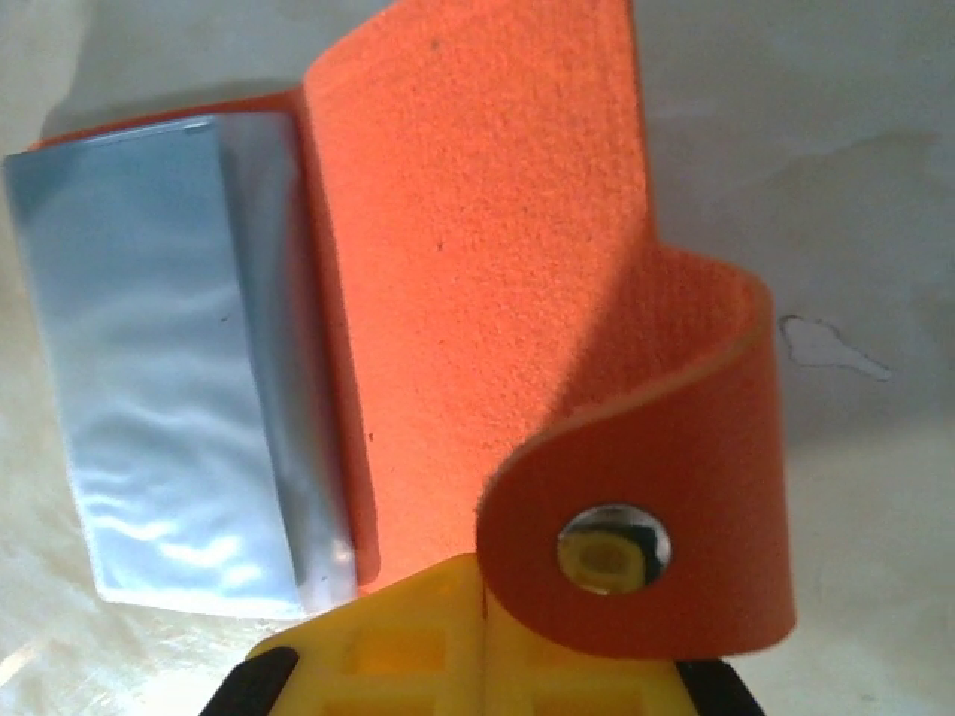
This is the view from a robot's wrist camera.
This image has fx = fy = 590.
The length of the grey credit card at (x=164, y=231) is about 0.098 m.
